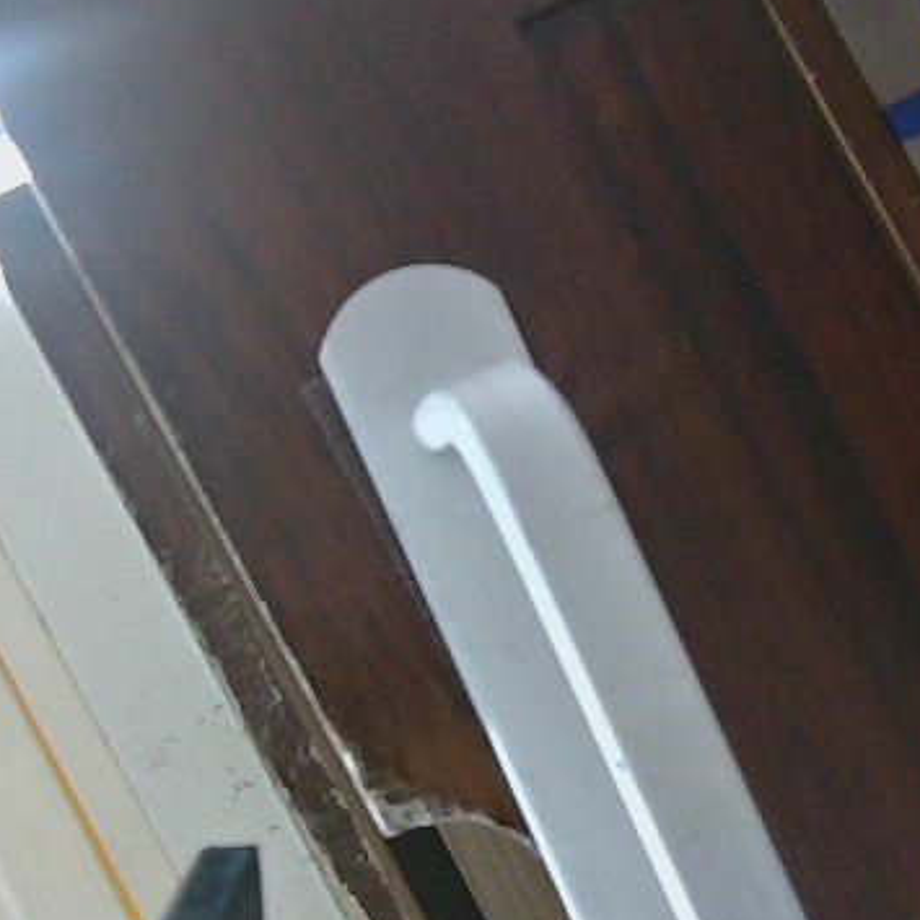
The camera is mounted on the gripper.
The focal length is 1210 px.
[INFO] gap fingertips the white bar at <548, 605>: 3 cm
